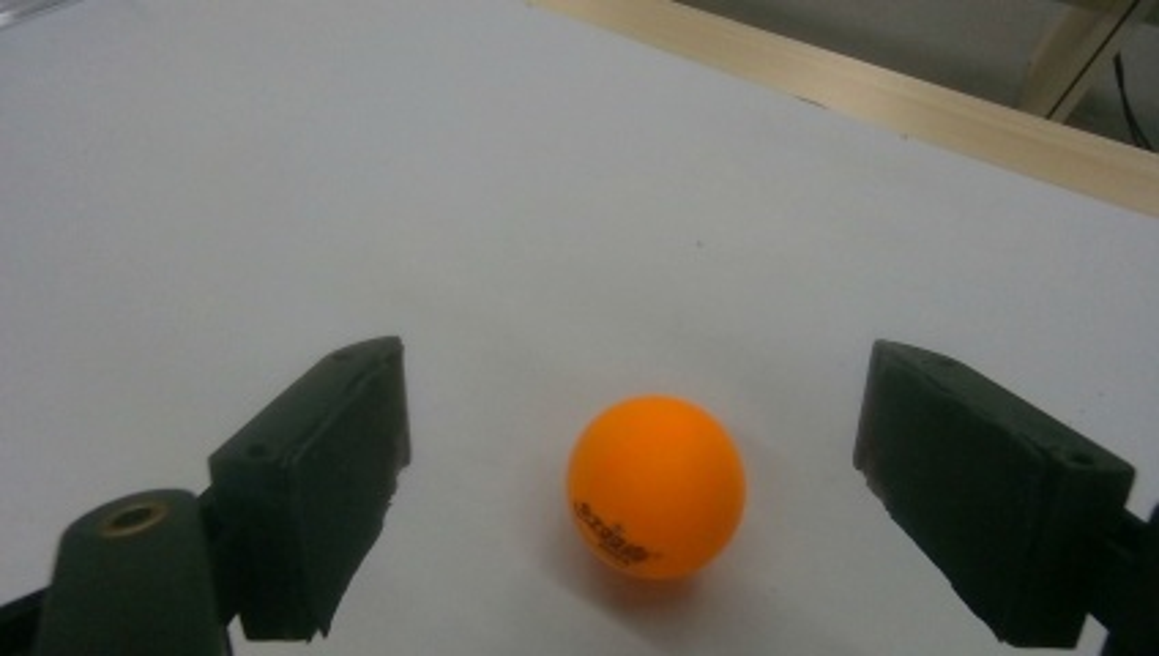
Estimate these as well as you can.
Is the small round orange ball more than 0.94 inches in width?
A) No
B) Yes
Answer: B) Yes
